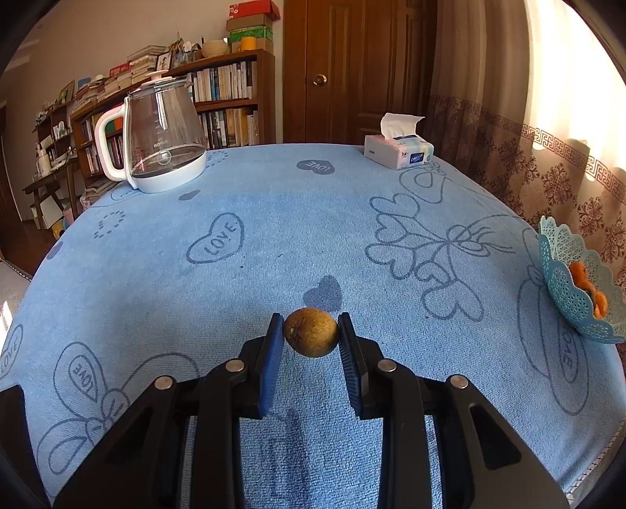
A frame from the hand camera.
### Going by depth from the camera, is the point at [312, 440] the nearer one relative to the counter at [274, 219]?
Yep

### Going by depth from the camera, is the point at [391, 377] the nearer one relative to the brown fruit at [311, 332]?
Yep

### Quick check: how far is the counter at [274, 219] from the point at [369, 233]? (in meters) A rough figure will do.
0.10 meters

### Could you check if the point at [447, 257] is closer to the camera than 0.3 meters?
Yep

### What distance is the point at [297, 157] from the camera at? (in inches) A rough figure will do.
17 inches

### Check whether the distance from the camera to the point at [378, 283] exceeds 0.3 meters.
Nope

